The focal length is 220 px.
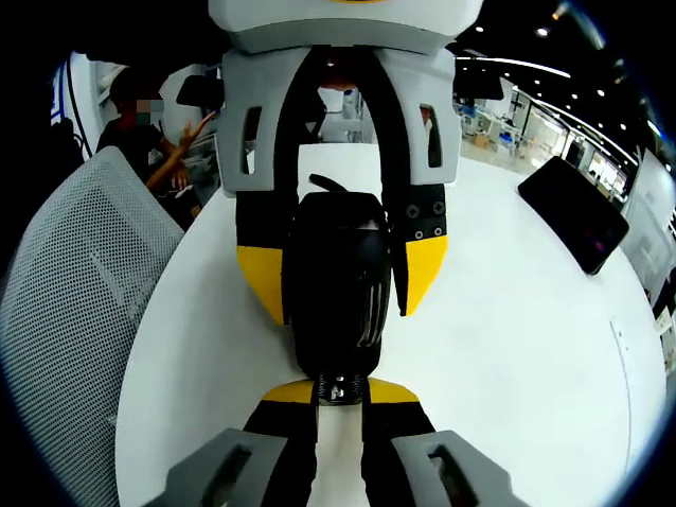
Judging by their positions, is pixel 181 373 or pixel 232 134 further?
pixel 181 373

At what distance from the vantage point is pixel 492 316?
14.6cm

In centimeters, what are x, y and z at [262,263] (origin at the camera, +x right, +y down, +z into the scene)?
(-3.3, 0.4, 9.3)

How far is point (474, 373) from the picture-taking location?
11.6cm

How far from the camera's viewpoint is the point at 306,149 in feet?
1.459

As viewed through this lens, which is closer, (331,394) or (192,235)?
(331,394)

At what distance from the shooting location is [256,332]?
0.494ft

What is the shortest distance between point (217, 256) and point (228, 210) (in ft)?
0.288

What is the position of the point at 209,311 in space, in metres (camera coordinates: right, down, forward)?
(-0.108, 0.047, 0.161)

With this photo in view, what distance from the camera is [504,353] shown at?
0.123 meters

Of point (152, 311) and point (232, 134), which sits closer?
point (232, 134)

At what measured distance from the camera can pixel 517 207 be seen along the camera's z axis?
0.892 ft

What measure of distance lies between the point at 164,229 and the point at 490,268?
1.219 feet

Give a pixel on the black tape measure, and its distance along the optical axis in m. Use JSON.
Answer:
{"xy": [338, 274], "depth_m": 0.086}

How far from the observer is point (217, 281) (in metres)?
0.184

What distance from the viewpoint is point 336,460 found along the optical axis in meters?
0.086

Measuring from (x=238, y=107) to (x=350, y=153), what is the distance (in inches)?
15.29

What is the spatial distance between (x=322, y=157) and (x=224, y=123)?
362 millimetres
